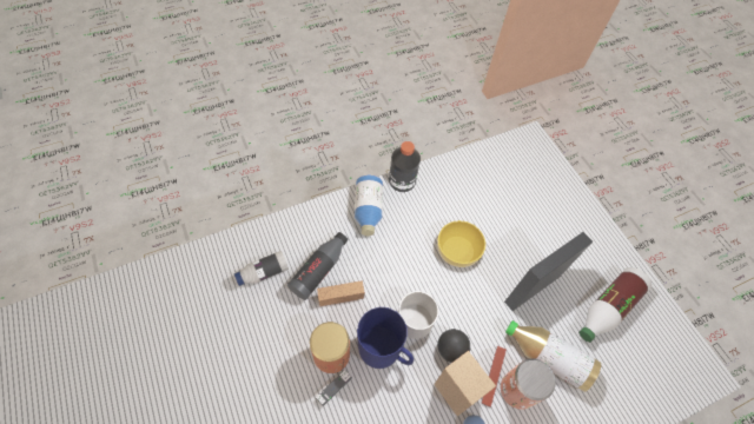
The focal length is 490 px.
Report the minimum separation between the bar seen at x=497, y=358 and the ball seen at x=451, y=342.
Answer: 0.057 m.
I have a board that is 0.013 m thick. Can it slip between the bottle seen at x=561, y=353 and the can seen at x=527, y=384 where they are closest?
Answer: Yes.
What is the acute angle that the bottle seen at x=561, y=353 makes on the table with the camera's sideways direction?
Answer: 33 deg.
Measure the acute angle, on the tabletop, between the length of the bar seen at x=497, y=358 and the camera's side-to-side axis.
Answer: 68 deg.
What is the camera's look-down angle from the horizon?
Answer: 60 deg.
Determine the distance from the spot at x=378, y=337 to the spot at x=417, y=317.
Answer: 0.094 m.
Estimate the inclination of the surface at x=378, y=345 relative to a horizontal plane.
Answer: 0 deg.
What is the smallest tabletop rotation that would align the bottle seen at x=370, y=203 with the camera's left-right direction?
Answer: 89 deg.
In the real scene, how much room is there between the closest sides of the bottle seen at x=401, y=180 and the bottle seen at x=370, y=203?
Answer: 0.024 m.
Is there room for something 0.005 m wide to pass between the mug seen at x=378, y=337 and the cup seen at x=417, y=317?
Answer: Yes.
